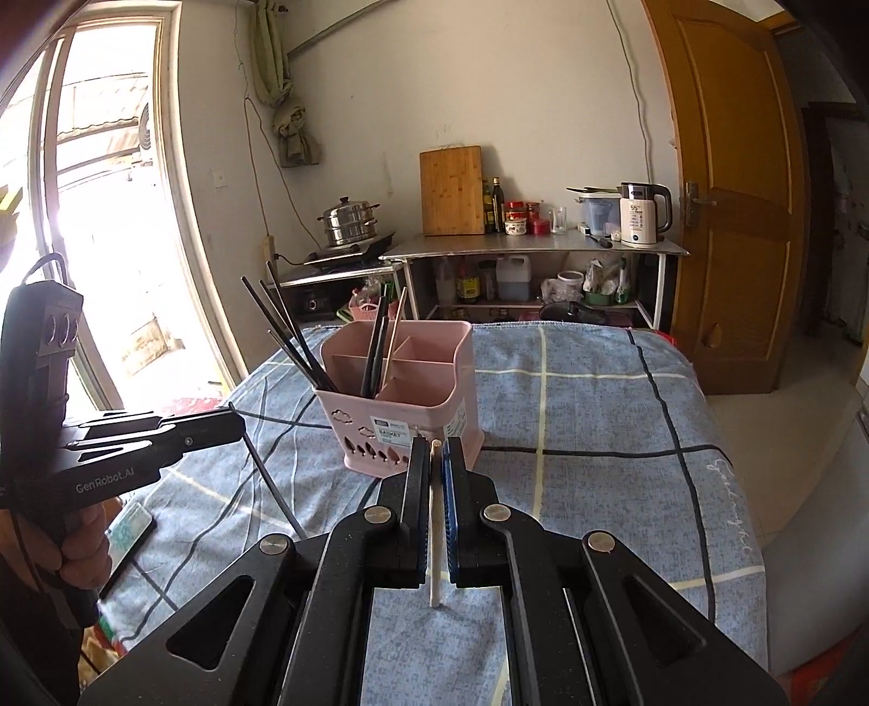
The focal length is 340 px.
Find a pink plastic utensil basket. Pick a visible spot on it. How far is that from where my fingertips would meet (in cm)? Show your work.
Where the fingertips would meet: at (434, 457), depth ≈ 12.9 cm
Pink plastic utensil basket: at (427, 395), depth ≈ 31.7 cm
Ahead = object depth − fingertip depth = 31.7 − 12.9 = 18.8 cm
Right of the fingertips ≈ -0.6 cm
Down from the fingertips ≈ -0.7 cm
Distance = √(ahead² + right² + down²) = √(18.8² + (-0.6)² + (-0.7)²) = 18.8 cm
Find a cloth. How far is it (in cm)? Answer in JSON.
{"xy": [584, 449], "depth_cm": 32.7}
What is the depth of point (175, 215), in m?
1.012
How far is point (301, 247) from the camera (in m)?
1.684
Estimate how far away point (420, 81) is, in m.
1.214
